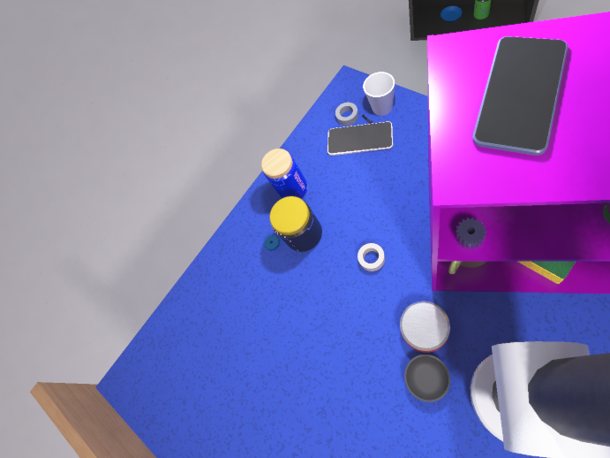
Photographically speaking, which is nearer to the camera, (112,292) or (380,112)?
(380,112)

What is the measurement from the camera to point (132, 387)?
846 millimetres

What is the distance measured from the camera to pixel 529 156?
0.402 m

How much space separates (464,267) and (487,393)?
0.216m

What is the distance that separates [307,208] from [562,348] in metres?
0.464

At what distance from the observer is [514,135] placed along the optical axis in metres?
0.406

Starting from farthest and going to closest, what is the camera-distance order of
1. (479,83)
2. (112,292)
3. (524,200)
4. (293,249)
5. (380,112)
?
(112,292)
(380,112)
(293,249)
(479,83)
(524,200)

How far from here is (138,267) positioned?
6.626ft

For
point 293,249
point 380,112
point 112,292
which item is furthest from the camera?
point 112,292

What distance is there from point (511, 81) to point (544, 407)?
1.152ft

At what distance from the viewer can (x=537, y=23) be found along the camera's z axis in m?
0.458

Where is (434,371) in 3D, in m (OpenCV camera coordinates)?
(0.225, 0.246, 0.694)

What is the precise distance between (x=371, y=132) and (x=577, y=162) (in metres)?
0.555

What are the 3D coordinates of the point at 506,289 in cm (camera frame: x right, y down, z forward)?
(35.8, 10.7, 70.6)

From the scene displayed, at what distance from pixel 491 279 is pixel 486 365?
0.504ft

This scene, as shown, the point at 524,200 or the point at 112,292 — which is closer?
the point at 524,200

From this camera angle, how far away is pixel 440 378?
27.02 inches

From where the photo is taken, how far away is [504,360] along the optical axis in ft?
1.591

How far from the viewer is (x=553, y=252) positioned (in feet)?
1.754

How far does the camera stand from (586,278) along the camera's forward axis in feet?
2.218

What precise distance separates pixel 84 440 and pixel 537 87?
0.839 meters

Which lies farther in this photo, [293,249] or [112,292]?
[112,292]

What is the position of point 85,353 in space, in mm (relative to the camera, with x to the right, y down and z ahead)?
(-1018, 574, 1921)
